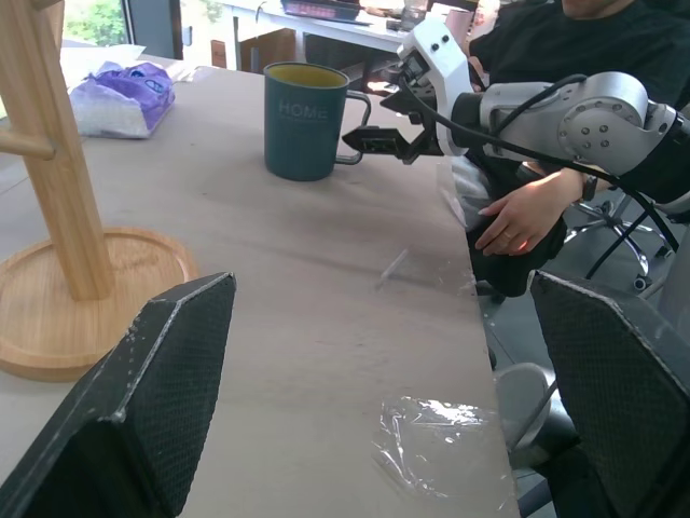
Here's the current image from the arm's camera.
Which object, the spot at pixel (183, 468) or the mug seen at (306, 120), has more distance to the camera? The mug seen at (306, 120).
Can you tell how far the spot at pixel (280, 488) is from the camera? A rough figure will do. 19 cm.
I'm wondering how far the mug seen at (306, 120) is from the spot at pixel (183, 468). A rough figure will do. 35 cm.
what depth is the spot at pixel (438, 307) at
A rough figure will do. 31 cm.
